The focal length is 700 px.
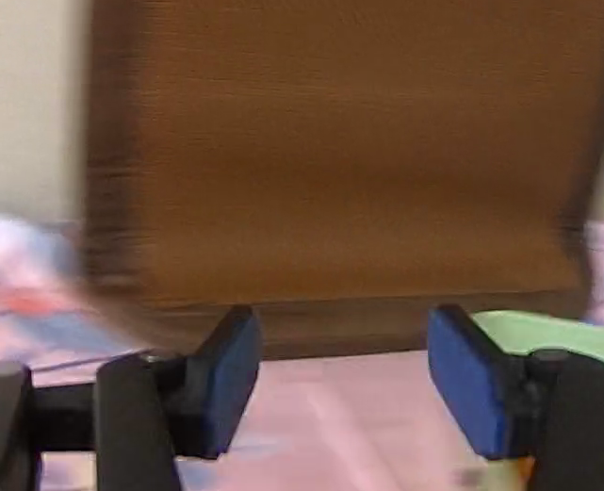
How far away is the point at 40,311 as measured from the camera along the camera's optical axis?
36.2 cm

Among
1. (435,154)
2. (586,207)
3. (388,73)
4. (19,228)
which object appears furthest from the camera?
(586,207)

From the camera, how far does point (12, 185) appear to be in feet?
1.289

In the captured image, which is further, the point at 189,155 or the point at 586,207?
the point at 586,207

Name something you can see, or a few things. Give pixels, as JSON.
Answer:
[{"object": "bowl", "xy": [583, 341]}]

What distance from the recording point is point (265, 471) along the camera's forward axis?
29.8 cm

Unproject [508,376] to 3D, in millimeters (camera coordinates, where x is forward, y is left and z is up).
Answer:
(108, -33, -22)

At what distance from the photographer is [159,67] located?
1.223 ft

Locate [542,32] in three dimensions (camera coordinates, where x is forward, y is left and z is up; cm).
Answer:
(42.6, -15.7, 13.8)

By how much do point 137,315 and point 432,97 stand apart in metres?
0.222

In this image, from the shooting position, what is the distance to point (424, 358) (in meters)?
0.406

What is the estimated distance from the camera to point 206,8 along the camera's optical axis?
0.361 metres

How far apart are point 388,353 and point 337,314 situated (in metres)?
0.038

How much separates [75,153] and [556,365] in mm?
343

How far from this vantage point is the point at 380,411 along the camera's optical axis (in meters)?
0.352

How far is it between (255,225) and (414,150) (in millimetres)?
111

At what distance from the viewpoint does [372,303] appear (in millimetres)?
433

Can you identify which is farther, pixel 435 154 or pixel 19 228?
pixel 435 154
